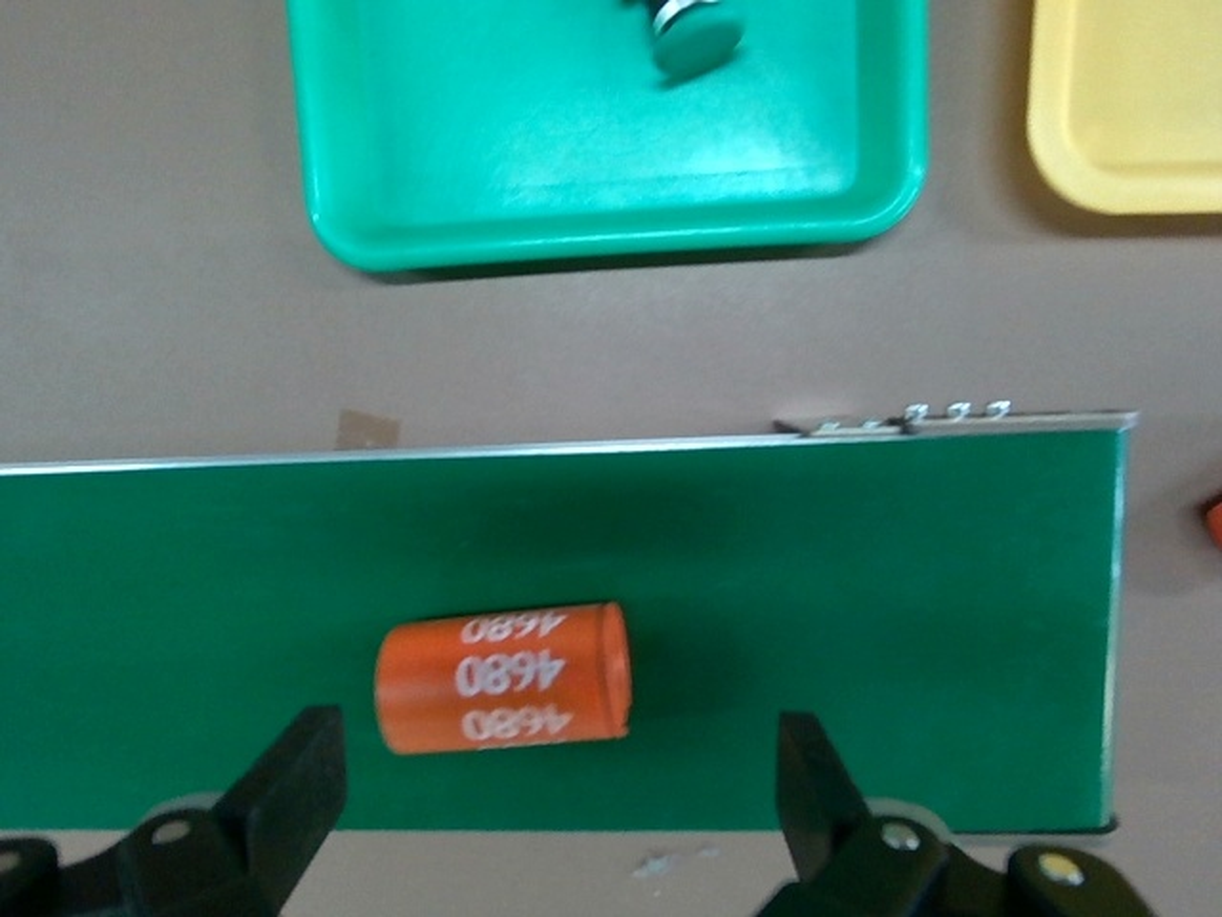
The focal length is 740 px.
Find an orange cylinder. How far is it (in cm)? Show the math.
Position in the image: (537, 677)
Edge pixels: (374, 690), (629, 668)
Apparent size = √((629 - 374)² + (690 - 668)²) = 256 px
True size ≈ 8.2 cm
Depth = focal length × true size / apparent size = 740 × 8.2 / 256 = 23.7 cm
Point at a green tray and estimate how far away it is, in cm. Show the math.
Position in the image: (485, 132)
Edge pixels: (300, 135), (925, 135)
Apparent size = 925 - 300 = 625 px
True size ≈ 25.1 cm
Depth = focal length × true size / apparent size = 740 × 25.1 / 625 = 29.7 cm
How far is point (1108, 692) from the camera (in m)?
0.27
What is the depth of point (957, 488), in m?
0.26
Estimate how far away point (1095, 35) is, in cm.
29.5
